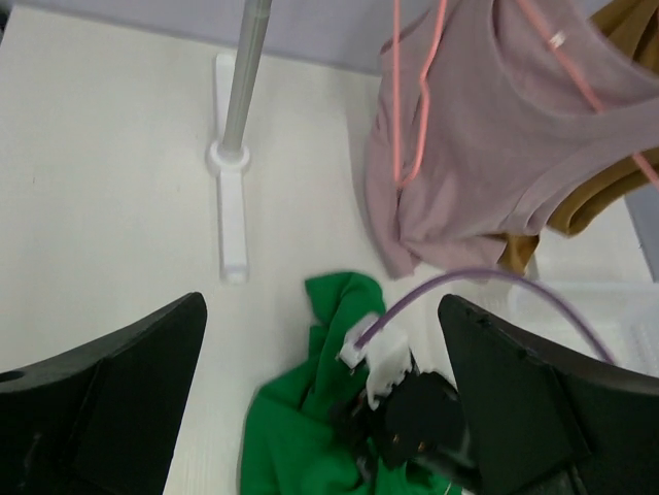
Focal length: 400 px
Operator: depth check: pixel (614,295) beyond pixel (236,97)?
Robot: Yes
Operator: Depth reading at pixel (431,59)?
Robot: 51.4 cm
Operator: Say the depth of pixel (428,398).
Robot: 29.1 cm
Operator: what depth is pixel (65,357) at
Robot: 8.7 cm
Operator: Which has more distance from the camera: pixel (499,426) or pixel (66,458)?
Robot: Pixel (499,426)
